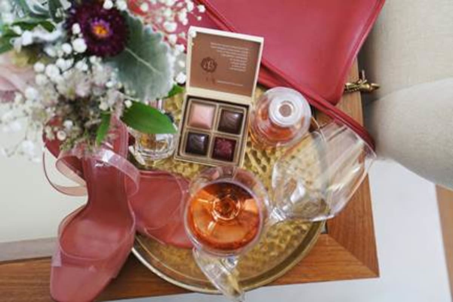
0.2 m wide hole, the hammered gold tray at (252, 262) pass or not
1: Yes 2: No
2: No
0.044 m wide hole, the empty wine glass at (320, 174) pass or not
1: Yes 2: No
2: No
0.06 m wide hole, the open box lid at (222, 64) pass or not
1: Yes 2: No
2: No
